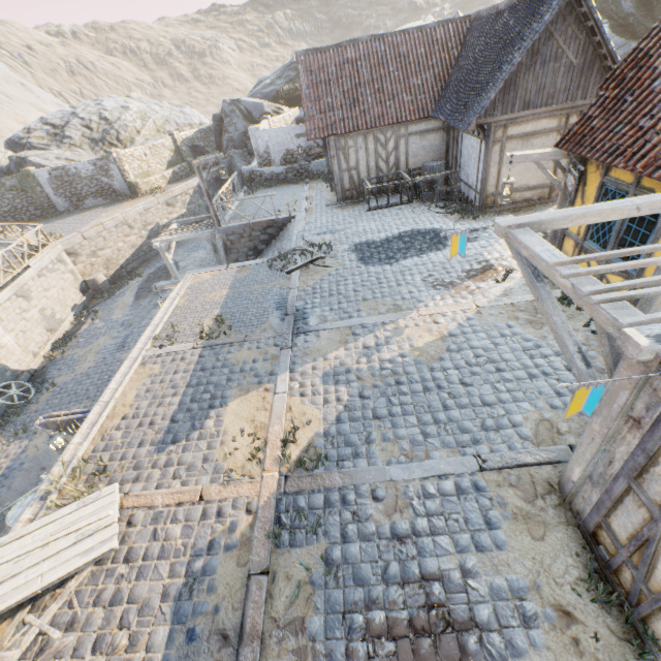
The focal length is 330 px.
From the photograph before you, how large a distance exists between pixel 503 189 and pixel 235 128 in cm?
2667

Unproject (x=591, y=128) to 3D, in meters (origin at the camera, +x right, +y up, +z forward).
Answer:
(5.51, 4.27, 6.98)

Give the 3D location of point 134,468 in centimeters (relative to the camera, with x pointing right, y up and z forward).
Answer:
(-366, -258, 618)

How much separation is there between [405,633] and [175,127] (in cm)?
4164

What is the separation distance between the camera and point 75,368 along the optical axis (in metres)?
14.7

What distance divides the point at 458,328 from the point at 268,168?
1821 centimetres

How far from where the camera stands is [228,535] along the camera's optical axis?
16.3ft

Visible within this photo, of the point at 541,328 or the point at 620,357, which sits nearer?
the point at 620,357

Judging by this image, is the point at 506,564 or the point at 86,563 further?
the point at 86,563

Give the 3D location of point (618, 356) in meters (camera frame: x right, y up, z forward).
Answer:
(2.96, -0.27, 3.40)

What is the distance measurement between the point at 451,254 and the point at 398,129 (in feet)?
37.5

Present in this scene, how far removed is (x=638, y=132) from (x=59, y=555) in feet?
39.7

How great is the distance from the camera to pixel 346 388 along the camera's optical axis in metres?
6.86

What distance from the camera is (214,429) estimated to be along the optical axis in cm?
659

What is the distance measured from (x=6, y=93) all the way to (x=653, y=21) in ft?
305

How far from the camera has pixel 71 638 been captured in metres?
4.25

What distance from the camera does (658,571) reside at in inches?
125

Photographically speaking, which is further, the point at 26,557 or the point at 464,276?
the point at 464,276

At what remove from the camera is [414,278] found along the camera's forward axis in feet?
32.1

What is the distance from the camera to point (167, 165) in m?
27.8

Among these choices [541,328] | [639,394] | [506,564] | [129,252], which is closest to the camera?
[639,394]

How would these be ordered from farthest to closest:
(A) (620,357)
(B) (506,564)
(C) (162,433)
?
(C) (162,433)
(B) (506,564)
(A) (620,357)

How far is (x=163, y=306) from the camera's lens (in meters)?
10.8
